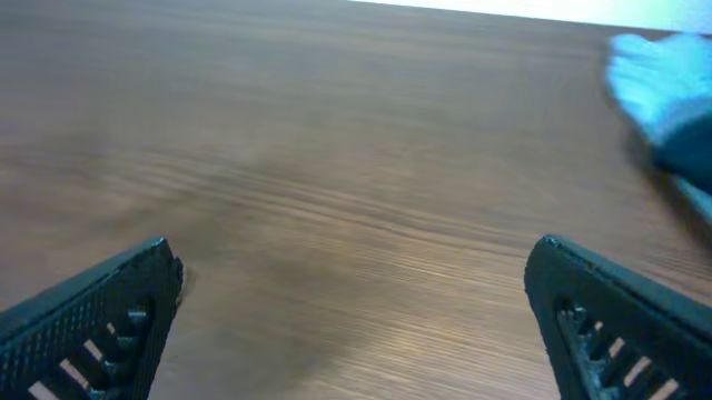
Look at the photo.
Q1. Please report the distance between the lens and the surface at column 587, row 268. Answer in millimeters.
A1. The camera is 78 mm from the surface at column 587, row 268.

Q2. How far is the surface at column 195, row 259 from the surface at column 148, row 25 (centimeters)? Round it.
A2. That's roughly 42 cm.

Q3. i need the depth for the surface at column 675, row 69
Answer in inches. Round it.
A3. About 15 in from the camera.

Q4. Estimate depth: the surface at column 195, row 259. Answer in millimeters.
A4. Roughly 271 mm from the viewpoint.

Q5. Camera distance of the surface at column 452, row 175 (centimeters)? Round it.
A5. 33 cm or so.

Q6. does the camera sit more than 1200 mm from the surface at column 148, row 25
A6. No.

